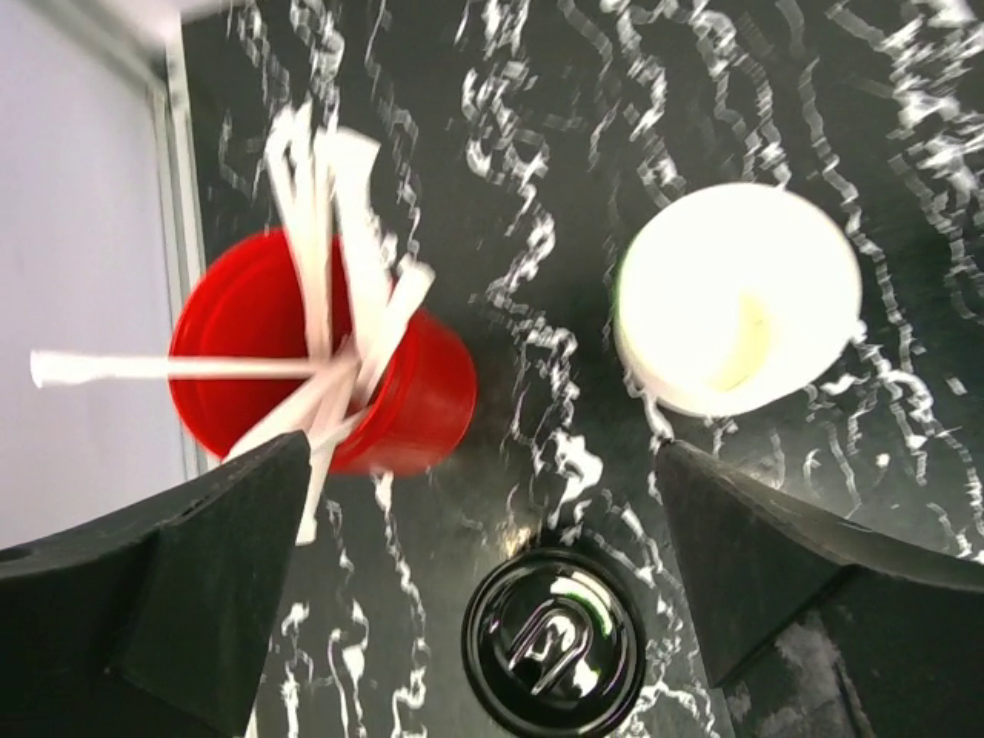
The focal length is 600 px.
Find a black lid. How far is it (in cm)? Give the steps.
Location: (554, 648)
Edges: (462, 641), (644, 641)
Apparent size = 644 - 462 = 182 px
Actual size ≈ 8.8 cm
Distance = focal length × actual size / apparent size = 600 × 8.8 / 182 = 29.0 cm
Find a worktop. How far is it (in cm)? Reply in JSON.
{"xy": [692, 63], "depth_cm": 39.7}
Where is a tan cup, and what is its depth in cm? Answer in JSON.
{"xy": [738, 300], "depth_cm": 23.3}
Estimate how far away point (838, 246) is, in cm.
22.8
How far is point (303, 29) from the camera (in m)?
0.458
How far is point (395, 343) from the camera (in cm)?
23.1
